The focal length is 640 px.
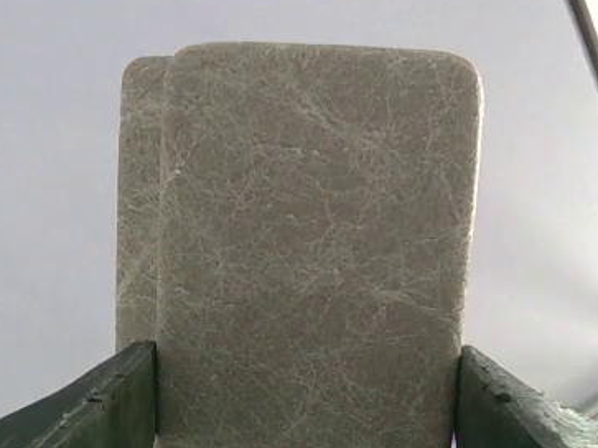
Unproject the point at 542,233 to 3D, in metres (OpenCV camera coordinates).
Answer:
(0.346, 0.013, 0.907)

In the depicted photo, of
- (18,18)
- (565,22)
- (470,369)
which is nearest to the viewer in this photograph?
(470,369)

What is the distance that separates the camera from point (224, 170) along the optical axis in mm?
132

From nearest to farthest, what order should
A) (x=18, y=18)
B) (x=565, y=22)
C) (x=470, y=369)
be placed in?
(x=470, y=369) < (x=18, y=18) < (x=565, y=22)

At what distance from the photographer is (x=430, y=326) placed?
13.2cm

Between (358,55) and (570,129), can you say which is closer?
(358,55)

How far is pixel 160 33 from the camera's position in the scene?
0.781 m

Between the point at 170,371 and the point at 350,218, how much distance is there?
51mm

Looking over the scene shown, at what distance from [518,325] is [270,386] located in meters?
0.863

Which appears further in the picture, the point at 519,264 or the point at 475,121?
the point at 519,264

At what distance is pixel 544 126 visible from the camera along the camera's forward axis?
88.5 cm

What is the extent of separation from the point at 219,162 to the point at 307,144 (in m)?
0.018

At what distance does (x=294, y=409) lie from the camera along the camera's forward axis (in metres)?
0.135

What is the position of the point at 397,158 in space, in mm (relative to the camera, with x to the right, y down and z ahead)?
(20, -13, 130)

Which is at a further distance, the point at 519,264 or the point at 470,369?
the point at 519,264

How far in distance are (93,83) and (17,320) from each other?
0.301 metres

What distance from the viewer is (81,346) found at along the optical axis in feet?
2.629

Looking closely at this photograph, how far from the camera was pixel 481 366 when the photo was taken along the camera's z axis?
12.3cm

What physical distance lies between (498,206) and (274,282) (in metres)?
0.805

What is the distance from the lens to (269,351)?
13.4 centimetres

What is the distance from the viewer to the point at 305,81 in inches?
5.11

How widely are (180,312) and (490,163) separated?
79.9 centimetres

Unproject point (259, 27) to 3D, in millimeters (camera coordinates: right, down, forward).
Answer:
(-48, -238, 801)
